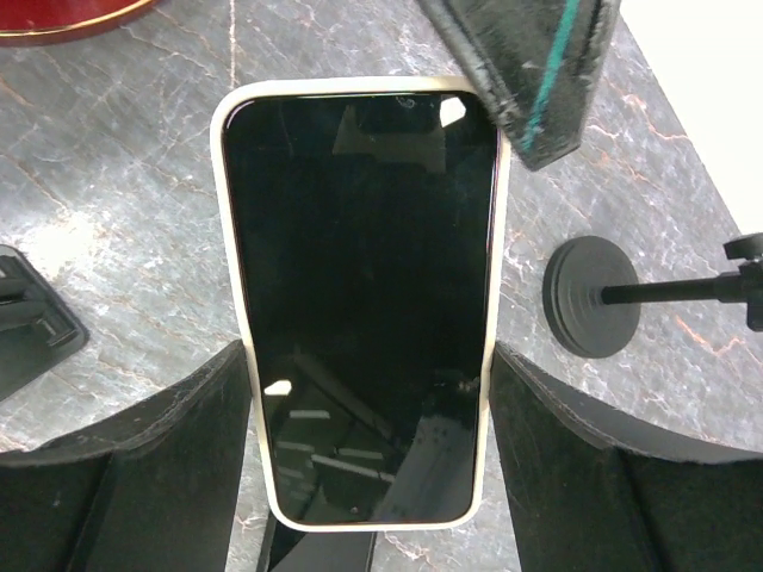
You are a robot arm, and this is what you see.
Measured across, the cream-cased phone at <364, 274> comes to 7.4 centimeters.
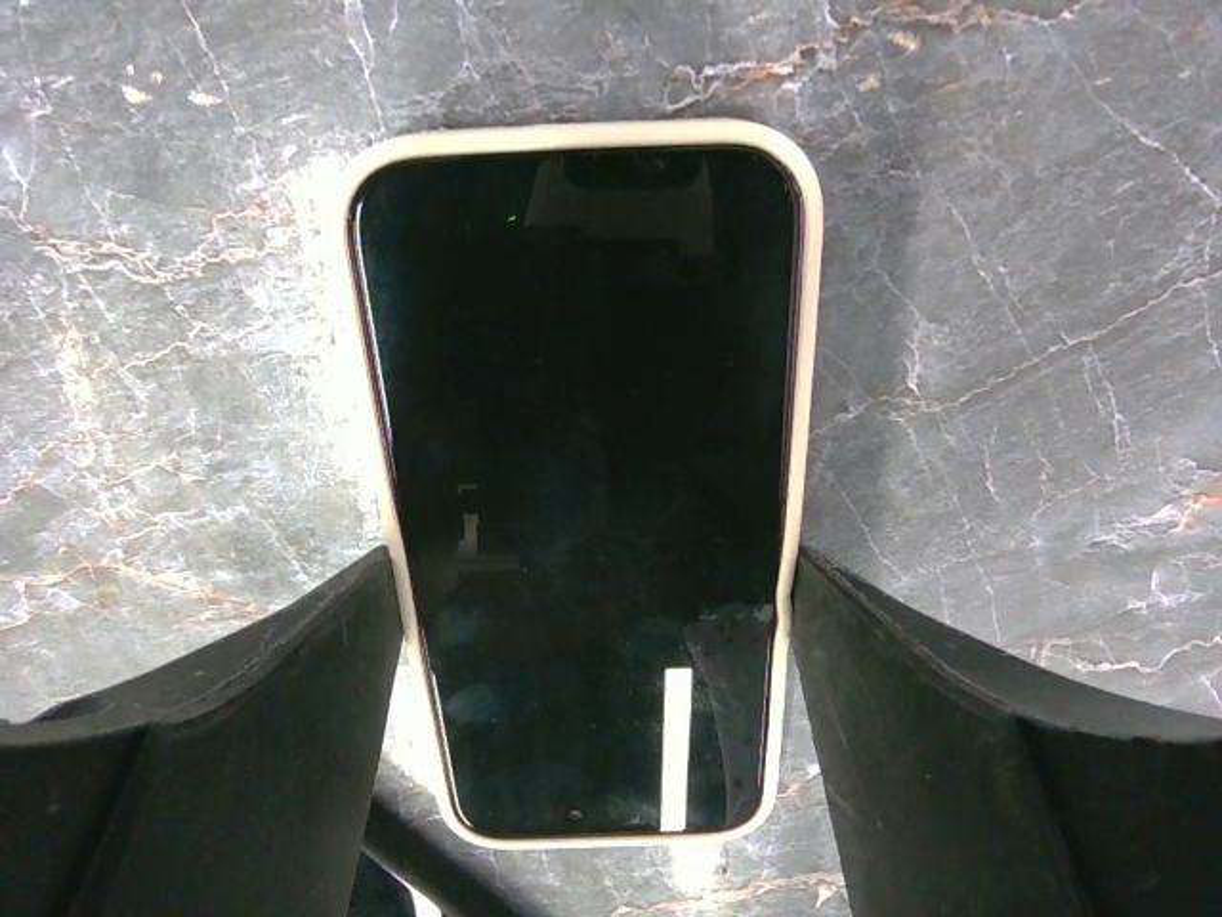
Measured across, the phone at <583, 440> comes to 7.7 centimeters.
